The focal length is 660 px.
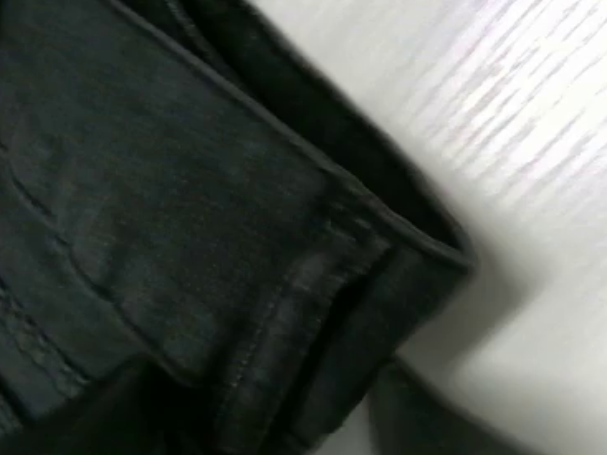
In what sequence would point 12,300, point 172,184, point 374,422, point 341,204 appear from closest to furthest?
point 374,422
point 341,204
point 172,184
point 12,300

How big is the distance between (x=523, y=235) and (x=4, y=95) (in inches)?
6.07

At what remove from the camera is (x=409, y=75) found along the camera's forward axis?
0.147 meters

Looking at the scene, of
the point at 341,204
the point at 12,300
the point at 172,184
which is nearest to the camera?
the point at 341,204

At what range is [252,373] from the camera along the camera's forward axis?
14.0cm

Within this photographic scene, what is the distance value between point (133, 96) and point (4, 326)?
89 mm

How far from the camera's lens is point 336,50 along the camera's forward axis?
15.7 cm

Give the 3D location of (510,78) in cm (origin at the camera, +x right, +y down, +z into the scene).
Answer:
(4.1, -3.0, 13.4)

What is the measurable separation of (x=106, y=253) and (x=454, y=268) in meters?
0.092

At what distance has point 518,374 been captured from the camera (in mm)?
135

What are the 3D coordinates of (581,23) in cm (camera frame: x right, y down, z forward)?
(5.2, -3.8, 12.7)

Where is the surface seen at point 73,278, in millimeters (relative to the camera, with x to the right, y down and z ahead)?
(-64, 14, 178)

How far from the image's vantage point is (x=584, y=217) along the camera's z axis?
127 millimetres

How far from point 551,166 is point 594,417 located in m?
0.050

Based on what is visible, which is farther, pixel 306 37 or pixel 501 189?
pixel 306 37

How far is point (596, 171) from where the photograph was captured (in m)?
0.126

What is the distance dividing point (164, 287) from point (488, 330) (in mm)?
76

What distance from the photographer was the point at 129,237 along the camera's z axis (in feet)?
0.543

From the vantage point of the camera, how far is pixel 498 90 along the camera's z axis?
13.6 cm

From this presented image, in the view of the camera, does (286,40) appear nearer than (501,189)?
No

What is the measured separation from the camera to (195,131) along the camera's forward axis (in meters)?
0.153

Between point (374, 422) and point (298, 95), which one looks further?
point (298, 95)

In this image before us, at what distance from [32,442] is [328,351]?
6.3 cm
